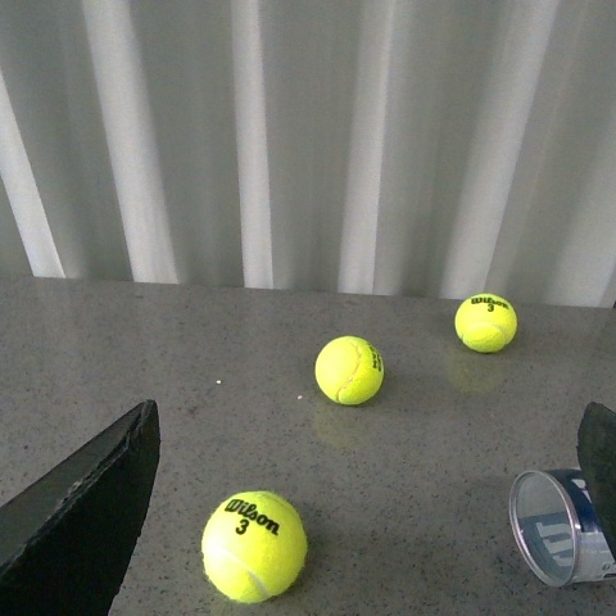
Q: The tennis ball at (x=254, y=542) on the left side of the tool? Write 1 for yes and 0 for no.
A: 1
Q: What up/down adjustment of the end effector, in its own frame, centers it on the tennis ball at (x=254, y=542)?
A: You'd move 0.206 m down.
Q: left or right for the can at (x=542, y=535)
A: It's right for the can at (x=542, y=535).
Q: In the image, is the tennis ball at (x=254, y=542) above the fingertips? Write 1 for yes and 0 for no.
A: 0.
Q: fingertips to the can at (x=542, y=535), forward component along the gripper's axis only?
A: About 0.171 m, forward only.
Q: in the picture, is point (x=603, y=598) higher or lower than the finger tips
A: Point (x=603, y=598) is lower in the picture.
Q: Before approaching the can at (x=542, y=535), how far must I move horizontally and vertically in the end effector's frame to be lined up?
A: It's 0.160 m right and 0.265 m down in the gripper's frame.
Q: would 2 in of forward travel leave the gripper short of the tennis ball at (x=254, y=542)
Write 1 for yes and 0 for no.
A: 1
